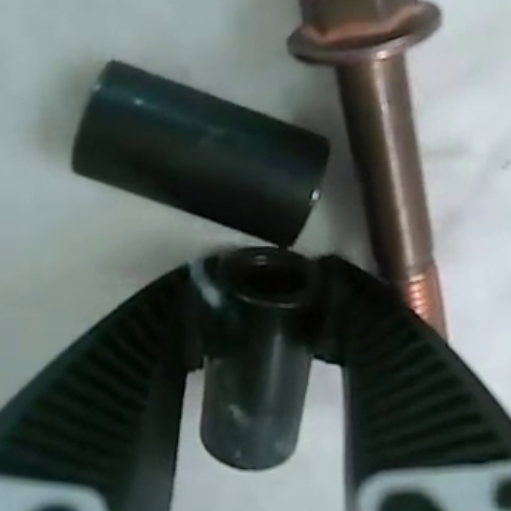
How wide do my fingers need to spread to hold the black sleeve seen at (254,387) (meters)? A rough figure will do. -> about 0.02 meters
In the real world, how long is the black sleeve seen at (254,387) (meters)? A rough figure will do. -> about 0.04 meters
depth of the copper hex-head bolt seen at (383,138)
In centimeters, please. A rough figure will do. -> about 11 centimeters
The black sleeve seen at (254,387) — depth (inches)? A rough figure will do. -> about 5 inches
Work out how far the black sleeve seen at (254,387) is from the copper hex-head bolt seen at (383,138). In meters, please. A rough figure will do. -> about 0.05 meters
